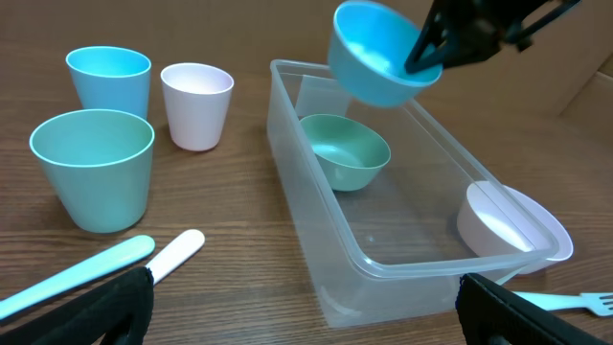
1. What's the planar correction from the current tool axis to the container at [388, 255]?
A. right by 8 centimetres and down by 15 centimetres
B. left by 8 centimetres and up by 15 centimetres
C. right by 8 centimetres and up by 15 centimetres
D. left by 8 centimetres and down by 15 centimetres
A
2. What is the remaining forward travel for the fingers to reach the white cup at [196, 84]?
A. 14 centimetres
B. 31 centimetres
B
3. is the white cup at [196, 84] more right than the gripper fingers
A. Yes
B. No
B
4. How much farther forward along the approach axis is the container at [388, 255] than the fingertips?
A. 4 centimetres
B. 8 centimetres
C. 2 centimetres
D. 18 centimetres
D
